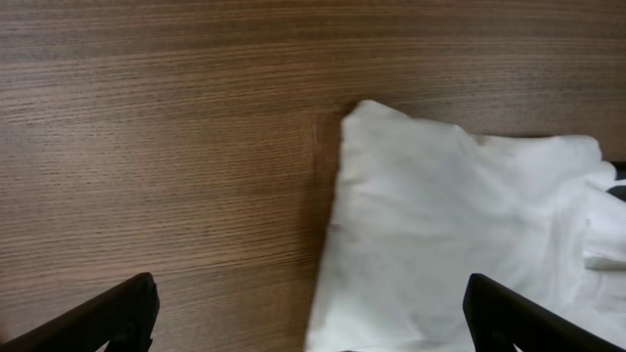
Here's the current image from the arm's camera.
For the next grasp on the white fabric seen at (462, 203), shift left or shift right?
Should be right.
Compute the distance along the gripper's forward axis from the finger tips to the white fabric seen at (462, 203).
Around 13.8cm to go.
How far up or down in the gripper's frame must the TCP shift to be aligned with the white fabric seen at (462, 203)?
It's 5.2cm down in the gripper's frame.
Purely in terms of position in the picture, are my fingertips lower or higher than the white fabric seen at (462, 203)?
In the picture, the fingertips appear lower than the white fabric seen at (462, 203).
